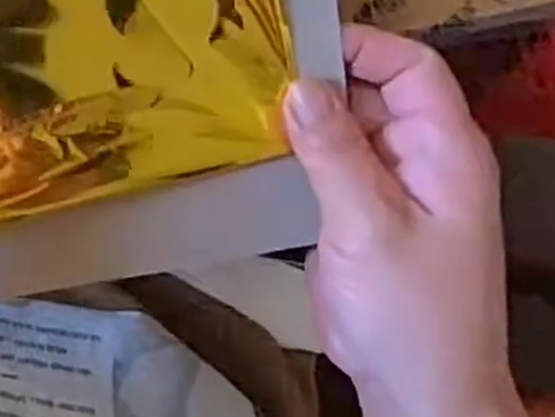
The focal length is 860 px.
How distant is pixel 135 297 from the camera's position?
40.1 centimetres

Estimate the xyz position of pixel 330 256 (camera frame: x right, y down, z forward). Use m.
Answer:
(0.016, 0.015, 0.292)

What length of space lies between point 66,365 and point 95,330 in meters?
0.027

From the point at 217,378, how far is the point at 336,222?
133mm

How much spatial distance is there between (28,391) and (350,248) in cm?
14.5

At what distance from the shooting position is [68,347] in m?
0.367

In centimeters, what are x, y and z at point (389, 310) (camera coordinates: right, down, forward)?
(3.2, 3.1, 28.5)

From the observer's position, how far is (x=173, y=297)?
410 millimetres

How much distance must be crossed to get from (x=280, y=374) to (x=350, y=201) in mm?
138

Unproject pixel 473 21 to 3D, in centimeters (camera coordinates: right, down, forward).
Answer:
(6.9, -6.9, 33.7)

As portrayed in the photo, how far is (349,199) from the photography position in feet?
0.943

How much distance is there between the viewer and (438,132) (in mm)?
298

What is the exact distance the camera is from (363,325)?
290 mm

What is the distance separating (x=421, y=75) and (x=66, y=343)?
7.16 inches

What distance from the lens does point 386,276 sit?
28.2 cm

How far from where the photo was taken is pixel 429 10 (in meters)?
0.332

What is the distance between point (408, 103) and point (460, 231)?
4.7 centimetres

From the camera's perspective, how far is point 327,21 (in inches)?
11.75
